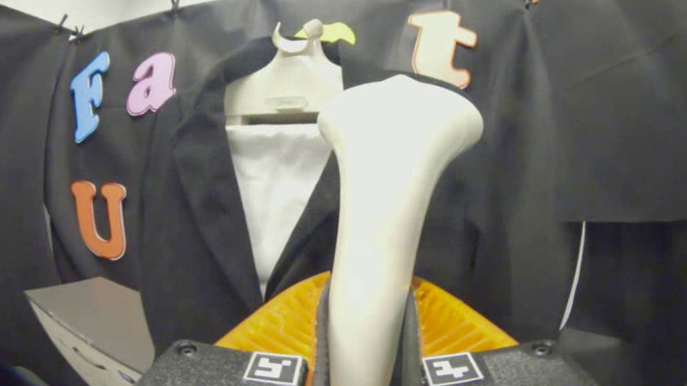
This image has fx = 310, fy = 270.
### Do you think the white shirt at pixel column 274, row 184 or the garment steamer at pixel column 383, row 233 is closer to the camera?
the garment steamer

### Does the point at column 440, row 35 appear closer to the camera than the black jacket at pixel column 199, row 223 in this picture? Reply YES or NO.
NO

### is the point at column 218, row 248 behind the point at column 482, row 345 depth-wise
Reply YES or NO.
YES

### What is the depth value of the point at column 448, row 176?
10.1 inches

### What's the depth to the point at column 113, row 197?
31.3 inches

